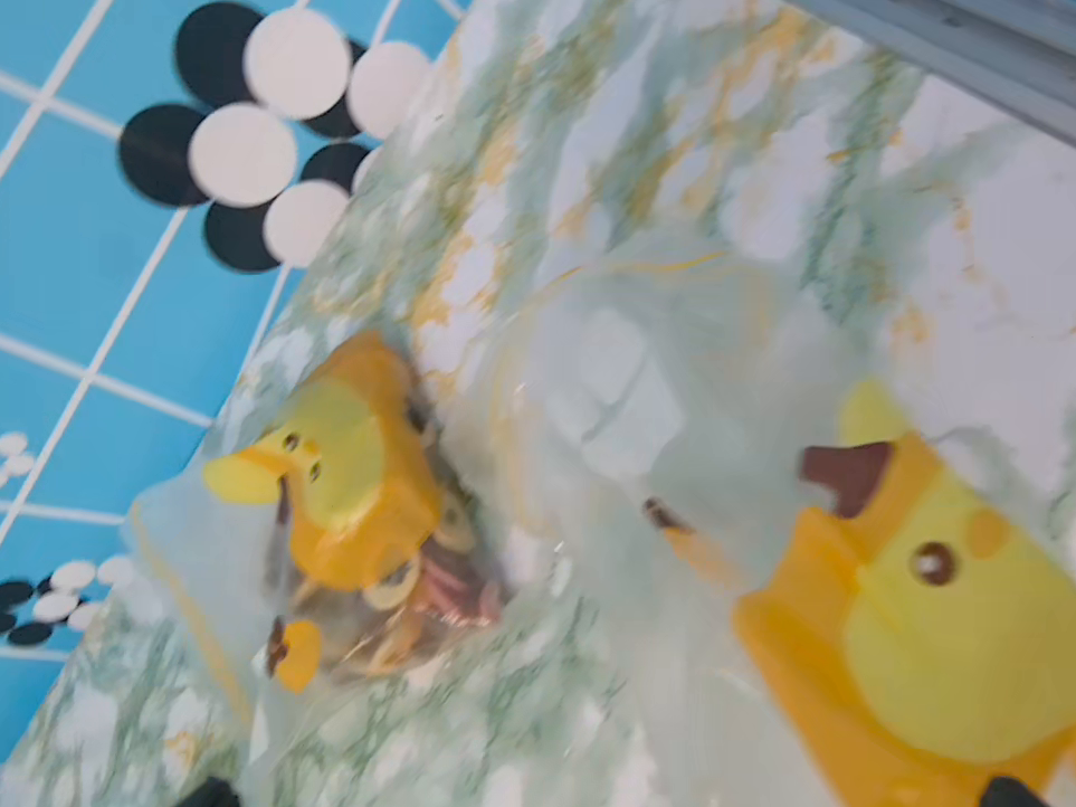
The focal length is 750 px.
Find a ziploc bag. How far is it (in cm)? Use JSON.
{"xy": [311, 546], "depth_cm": 32.5}
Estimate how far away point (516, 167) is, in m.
0.37
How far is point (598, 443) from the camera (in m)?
0.31
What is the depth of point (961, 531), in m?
0.23
